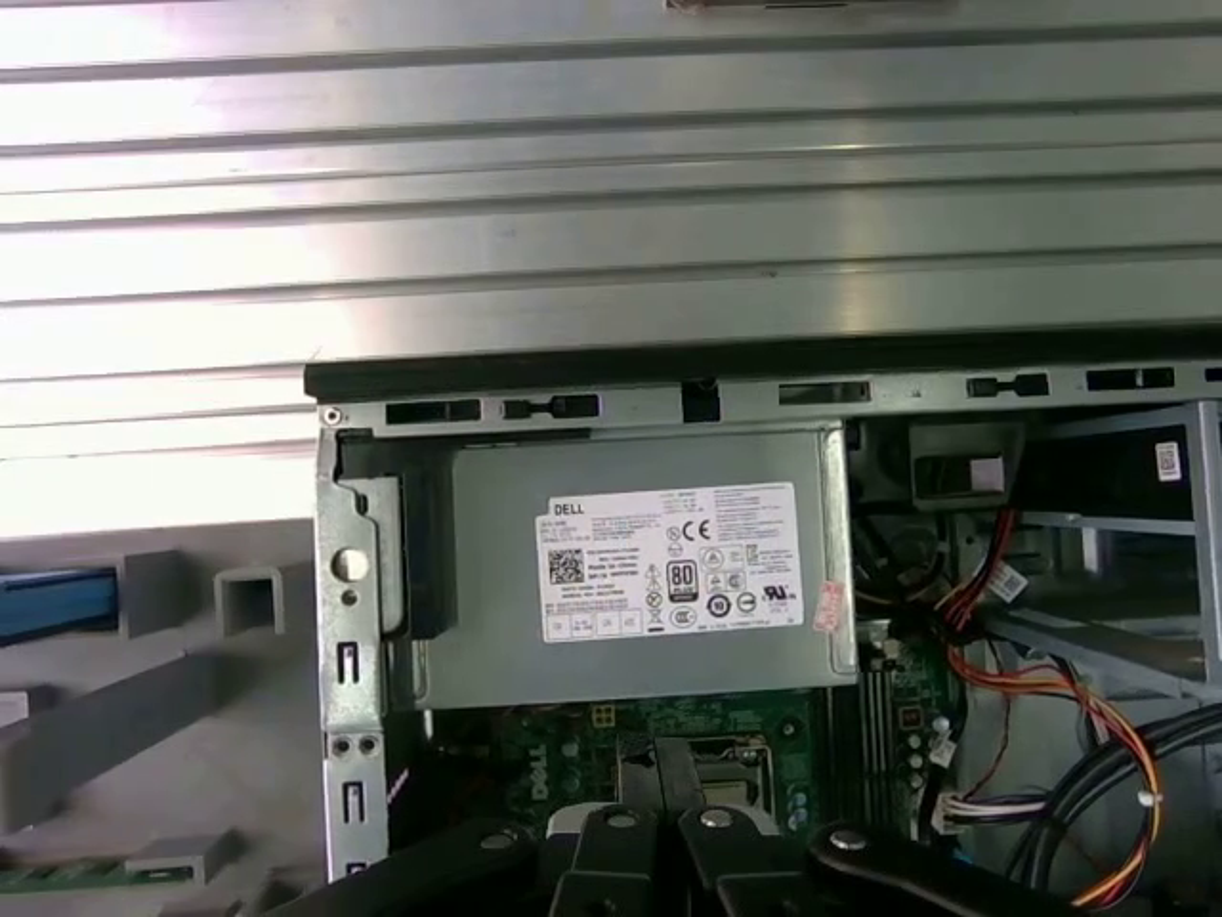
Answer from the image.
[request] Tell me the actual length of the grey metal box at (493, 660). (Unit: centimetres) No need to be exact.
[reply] Approximately 12 centimetres.
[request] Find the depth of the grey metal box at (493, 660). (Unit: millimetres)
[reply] Roughly 221 millimetres from the viewpoint.
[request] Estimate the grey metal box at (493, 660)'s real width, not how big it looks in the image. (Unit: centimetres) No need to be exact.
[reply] My estimate is 8 centimetres.
